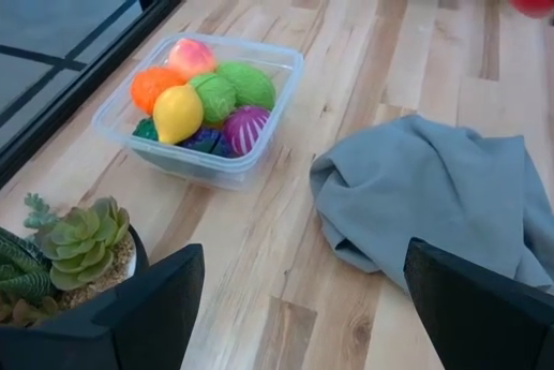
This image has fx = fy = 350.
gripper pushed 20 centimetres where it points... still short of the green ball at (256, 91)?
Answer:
Yes
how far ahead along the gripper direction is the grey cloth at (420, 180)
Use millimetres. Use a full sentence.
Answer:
The along-axis distance from the fingertips to the grey cloth at (420, 180) works out to 184 millimetres.
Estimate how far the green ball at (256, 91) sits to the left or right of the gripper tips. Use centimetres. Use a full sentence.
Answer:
Taken left-right from the claw, the green ball at (256, 91) is located 2.6 centimetres to the left.
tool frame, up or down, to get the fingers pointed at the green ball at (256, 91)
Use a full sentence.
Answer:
To aim directly at the green ball at (256, 91), the end effector must shift, in its own frame, up.
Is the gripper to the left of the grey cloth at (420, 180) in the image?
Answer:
Yes
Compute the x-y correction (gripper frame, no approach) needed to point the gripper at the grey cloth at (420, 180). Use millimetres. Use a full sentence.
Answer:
In the gripper frame, pointing the fingers straight at the grey cloth at (420, 180) calls for a shift of 117 millimetres to the right and 32 millimetres down.
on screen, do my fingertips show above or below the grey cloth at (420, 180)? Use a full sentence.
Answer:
The fingertips appear below the grey cloth at (420, 180) in the shot.
